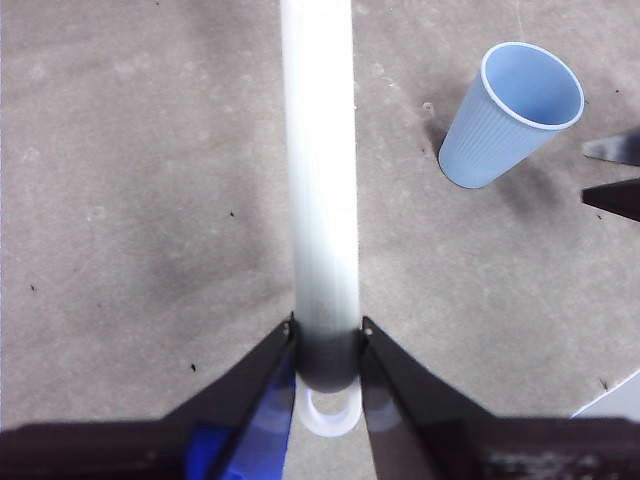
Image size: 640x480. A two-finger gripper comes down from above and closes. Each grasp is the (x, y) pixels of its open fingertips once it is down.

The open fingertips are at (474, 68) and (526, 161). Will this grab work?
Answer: Yes

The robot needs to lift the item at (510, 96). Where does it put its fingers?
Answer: [[465, 73], [561, 142]]

